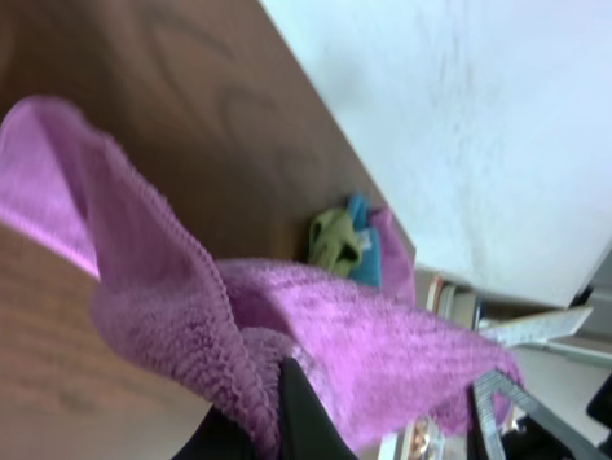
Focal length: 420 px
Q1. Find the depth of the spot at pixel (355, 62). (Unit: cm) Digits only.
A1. 46.2

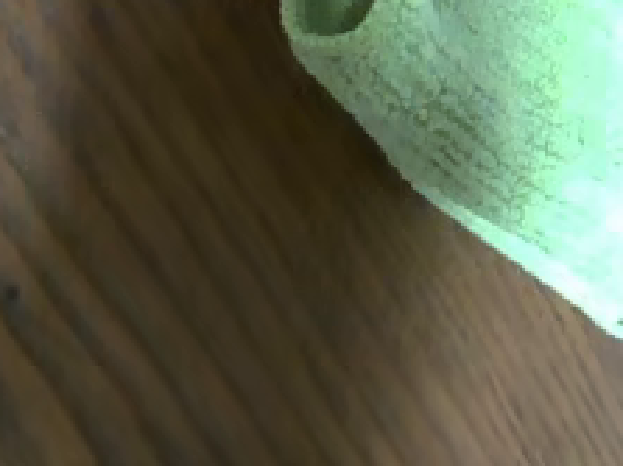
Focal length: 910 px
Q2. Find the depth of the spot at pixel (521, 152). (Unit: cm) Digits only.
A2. 20.2

